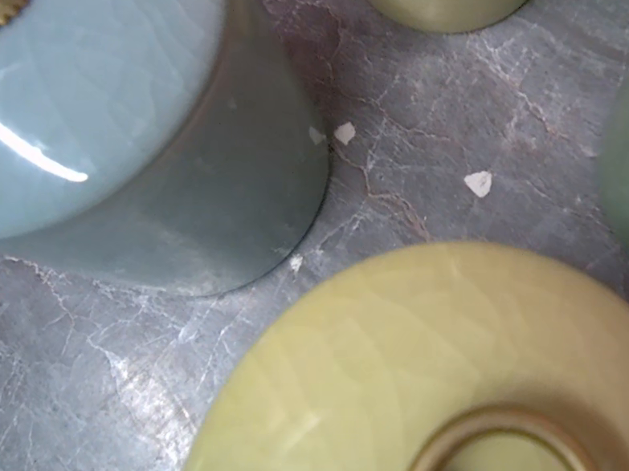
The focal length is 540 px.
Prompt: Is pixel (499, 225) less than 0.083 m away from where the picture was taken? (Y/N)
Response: N

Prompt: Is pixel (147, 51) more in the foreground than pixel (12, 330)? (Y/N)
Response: Y

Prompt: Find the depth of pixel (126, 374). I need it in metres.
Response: 0.189 m

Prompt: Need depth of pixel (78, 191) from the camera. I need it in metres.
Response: 0.106 m

